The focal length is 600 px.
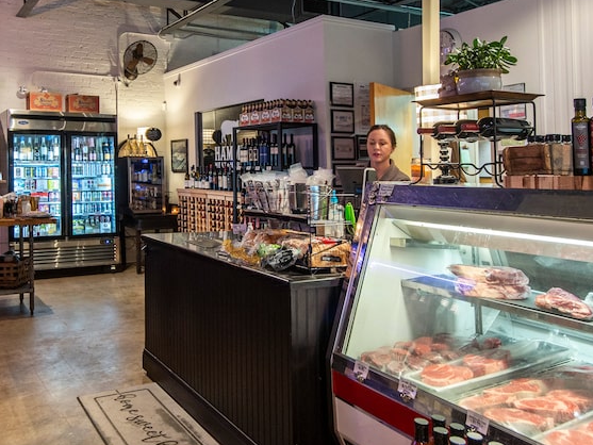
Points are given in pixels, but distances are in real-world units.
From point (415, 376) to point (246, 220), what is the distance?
4.36m

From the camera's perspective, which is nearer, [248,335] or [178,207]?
[248,335]

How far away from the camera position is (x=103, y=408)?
3.97 m

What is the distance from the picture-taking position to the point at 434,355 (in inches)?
94.2

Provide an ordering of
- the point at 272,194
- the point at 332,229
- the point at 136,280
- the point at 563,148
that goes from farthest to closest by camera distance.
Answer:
the point at 136,280, the point at 272,194, the point at 332,229, the point at 563,148

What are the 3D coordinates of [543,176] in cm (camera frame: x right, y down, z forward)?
(80, -15, 198)

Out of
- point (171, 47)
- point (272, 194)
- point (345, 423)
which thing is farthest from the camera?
point (171, 47)

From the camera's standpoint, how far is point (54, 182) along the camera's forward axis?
9157 mm

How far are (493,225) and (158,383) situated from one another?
3100 millimetres

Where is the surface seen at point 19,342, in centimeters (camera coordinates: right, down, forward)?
(-260, 113, 553)

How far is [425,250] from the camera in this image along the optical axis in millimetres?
2602

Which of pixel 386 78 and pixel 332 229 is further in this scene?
pixel 386 78

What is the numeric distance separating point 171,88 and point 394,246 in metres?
8.71

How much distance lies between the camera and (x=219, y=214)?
27.4ft

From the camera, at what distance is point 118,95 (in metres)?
10.2

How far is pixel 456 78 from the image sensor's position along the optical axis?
2715 mm

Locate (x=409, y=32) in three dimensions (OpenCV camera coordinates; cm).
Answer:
(134, -227, 713)

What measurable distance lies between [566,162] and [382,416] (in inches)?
43.4

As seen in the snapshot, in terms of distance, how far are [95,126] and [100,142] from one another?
0.32 m

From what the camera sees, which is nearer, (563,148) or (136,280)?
(563,148)

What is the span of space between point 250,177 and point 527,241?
8.82 feet

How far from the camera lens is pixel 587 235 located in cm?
186

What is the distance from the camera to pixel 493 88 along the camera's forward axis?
2.61m
